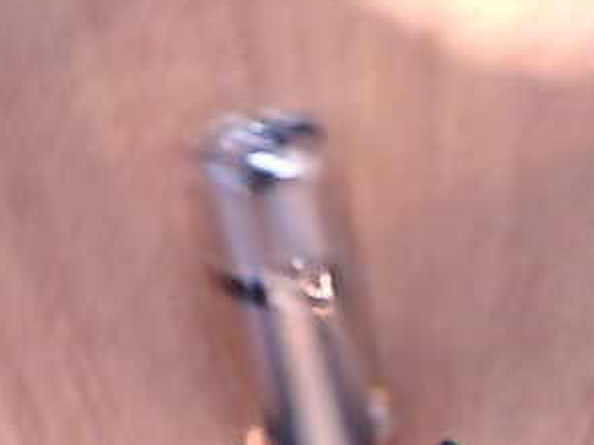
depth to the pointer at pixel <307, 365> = 121 millimeters
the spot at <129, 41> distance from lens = 119 millimeters
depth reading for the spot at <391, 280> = 131 millimeters
